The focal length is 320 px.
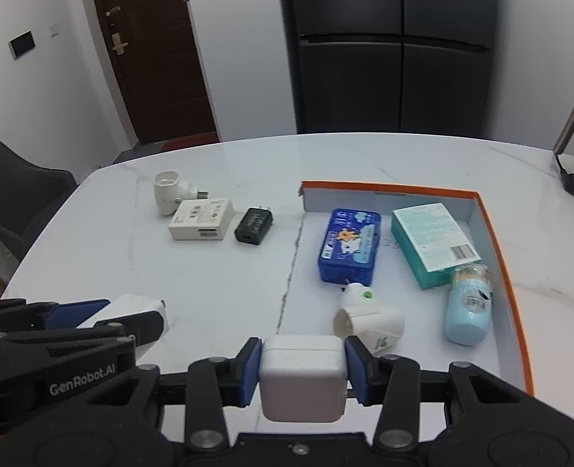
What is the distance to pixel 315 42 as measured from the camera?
112.3cm

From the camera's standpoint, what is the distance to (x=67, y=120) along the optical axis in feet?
5.459

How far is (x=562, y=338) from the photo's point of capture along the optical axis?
9.63 inches

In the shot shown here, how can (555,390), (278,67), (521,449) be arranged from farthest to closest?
1. (278,67)
2. (555,390)
3. (521,449)

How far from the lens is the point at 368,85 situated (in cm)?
120.6

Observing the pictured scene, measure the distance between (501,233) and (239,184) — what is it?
1.302 ft

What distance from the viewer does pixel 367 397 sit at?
89mm

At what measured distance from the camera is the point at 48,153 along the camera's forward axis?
1.520 metres

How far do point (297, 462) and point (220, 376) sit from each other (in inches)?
2.07

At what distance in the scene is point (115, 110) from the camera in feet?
6.774

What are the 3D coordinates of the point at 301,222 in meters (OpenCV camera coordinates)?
(0.019, -0.014, 0.425)

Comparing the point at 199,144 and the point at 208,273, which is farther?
the point at 199,144

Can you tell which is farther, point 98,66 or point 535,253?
point 98,66

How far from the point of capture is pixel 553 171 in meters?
0.467

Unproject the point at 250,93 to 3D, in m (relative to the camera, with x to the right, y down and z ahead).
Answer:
(-0.152, -0.584, 1.257)

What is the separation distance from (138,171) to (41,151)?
1.462 metres

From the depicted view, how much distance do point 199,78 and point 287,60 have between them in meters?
1.128

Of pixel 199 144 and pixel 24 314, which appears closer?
pixel 24 314

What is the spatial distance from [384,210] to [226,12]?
108.7 centimetres

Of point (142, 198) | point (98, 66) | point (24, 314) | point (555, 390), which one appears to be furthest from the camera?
point (98, 66)

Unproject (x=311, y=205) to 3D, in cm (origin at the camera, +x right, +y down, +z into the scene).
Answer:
(3.2, -3.7, 42.5)

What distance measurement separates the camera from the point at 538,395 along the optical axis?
0.210 meters

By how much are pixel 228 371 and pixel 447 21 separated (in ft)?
4.586
